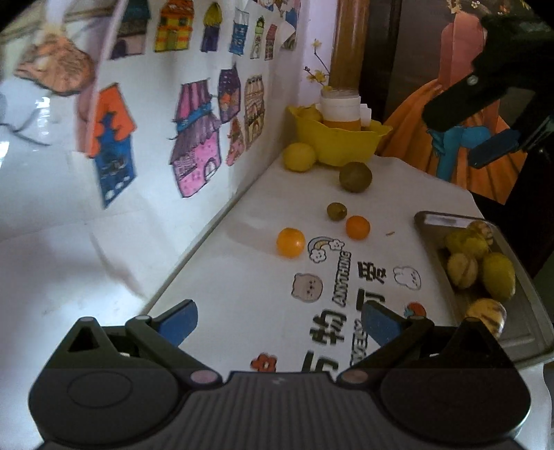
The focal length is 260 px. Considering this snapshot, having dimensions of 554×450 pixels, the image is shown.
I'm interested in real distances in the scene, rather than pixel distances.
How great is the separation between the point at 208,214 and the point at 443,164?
0.834m

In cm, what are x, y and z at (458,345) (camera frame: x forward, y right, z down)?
(6.2, 5.7, 3.4)

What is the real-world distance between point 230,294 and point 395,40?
32.87 inches

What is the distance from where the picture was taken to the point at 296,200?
0.398 metres

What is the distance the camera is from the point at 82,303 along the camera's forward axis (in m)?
0.140

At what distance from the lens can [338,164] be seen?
48.6 centimetres

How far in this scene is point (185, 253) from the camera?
0.276 meters

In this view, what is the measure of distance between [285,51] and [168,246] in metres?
0.400

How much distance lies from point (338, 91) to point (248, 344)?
461 millimetres

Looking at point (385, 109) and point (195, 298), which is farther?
point (385, 109)

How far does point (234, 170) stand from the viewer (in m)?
0.315

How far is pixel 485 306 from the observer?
20.2 centimetres

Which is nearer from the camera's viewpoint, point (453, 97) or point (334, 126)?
point (453, 97)

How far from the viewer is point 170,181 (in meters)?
0.208

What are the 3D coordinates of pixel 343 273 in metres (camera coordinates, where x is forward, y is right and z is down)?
(0.288, 0.074, 0.038)

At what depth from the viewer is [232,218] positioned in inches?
13.55

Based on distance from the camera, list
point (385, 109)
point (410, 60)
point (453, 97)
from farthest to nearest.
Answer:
1. point (385, 109)
2. point (410, 60)
3. point (453, 97)

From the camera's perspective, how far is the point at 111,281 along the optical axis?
0.554ft

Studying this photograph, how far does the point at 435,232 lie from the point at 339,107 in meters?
0.286

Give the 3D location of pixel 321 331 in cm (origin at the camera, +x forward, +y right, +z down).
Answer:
(22.7, 4.0, 8.5)

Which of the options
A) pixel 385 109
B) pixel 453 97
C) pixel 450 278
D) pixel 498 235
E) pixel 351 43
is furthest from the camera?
pixel 385 109

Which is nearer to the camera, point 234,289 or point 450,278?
point 234,289

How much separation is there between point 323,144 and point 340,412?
1.550 feet
